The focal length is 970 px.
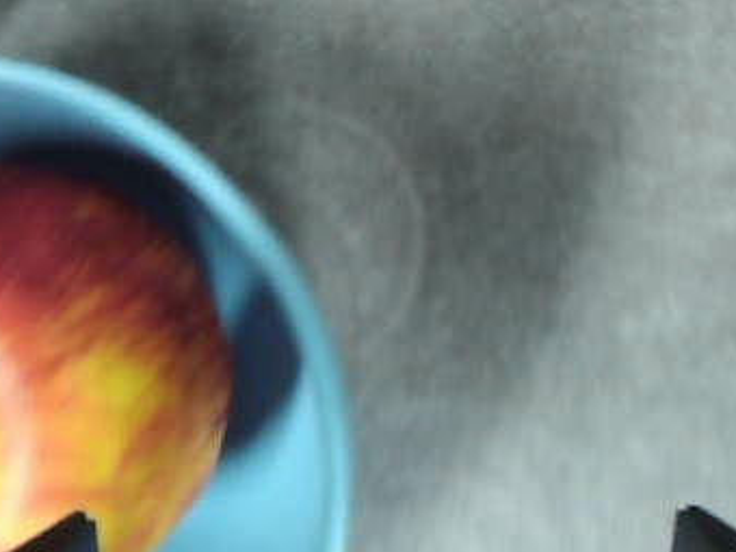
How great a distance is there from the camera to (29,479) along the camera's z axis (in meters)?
0.130

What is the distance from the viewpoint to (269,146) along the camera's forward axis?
7.44 inches

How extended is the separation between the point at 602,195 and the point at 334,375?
70 millimetres

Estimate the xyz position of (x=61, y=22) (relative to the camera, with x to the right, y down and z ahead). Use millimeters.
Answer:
(-61, -50, 198)

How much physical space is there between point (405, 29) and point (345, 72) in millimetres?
14

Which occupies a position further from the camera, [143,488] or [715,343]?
[715,343]

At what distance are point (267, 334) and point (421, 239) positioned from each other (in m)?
0.034

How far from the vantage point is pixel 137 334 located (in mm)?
140

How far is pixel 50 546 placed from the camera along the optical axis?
0.364ft

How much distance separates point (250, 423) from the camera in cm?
18.9

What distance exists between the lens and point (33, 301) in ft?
0.431

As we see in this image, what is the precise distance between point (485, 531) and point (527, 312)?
4.2cm

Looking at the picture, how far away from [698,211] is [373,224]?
0.193 ft

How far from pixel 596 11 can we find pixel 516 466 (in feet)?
0.276

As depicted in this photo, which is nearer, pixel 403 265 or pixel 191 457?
pixel 191 457

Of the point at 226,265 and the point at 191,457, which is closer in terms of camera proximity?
the point at 191,457

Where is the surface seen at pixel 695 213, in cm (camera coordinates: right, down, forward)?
(5.8, -1.1, 17.3)

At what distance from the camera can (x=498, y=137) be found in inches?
7.08

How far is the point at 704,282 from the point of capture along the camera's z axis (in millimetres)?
173

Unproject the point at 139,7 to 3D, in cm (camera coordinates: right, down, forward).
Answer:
(-4.5, -5.3, 19.4)

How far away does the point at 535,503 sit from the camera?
180 millimetres
